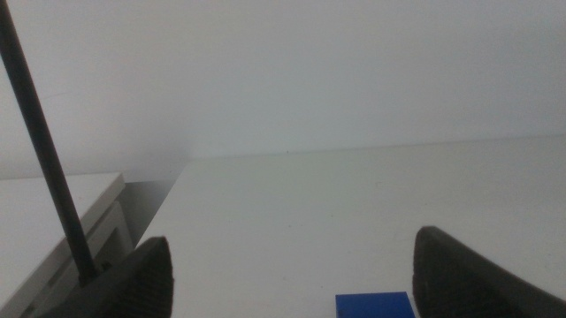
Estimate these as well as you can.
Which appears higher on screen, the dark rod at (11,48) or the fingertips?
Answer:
the dark rod at (11,48)
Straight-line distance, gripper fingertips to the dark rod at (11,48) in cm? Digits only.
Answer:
36.8
